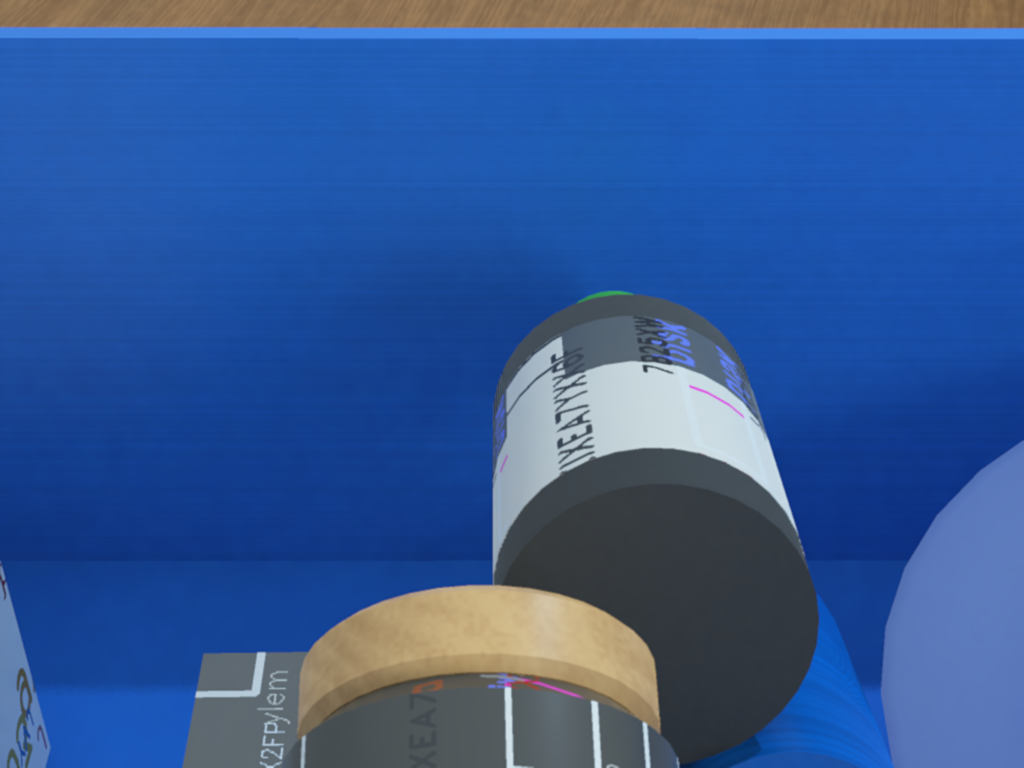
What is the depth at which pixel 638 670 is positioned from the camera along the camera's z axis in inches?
11.85

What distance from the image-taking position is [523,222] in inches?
19.73

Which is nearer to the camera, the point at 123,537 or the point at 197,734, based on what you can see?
the point at 197,734

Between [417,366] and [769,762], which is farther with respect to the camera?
[417,366]

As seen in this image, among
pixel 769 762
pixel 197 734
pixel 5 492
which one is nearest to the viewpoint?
pixel 769 762

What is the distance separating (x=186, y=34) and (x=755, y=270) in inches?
6.30

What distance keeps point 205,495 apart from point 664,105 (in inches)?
6.98

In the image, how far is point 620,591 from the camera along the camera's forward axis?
348 millimetres

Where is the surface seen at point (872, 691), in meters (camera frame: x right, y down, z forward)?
(0.098, 0.084, 0.522)

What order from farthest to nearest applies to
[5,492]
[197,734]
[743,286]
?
1. [5,492]
2. [743,286]
3. [197,734]

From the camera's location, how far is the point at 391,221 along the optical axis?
1.643 feet

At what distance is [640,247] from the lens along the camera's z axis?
0.506 m

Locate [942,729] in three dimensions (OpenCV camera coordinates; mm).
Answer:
(91, 73, 406)

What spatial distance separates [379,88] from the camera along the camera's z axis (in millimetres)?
479

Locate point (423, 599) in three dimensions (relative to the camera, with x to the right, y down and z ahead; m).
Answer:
(-0.014, 0.033, 0.293)

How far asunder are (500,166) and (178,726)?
0.562 ft

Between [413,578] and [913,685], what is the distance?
0.611ft

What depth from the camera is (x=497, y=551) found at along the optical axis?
36.4 cm

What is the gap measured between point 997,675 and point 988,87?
15.0 centimetres

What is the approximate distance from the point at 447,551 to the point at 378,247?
10.5 cm

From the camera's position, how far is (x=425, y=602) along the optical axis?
0.293 m

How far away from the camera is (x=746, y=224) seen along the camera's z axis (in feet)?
1.646
